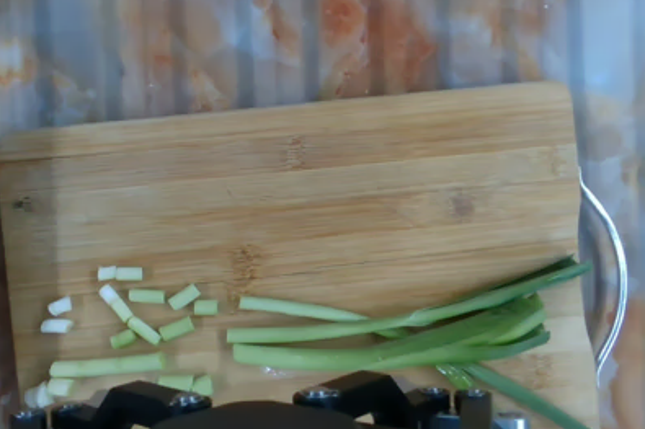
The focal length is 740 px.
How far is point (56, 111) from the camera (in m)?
0.446
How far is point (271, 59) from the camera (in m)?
0.449
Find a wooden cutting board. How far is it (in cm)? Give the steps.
Position in the image: (371, 204)
Edges: (8, 278), (577, 224)
Apparent size = sqrt((577 - 8)^2 + (278 - 224)^2) = 572 px
Physical size ≈ 33.5 cm
Distance = focal length * physical size / apparent size = 740 * 33.5 / 572 = 43.3 cm
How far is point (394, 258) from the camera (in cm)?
43.4
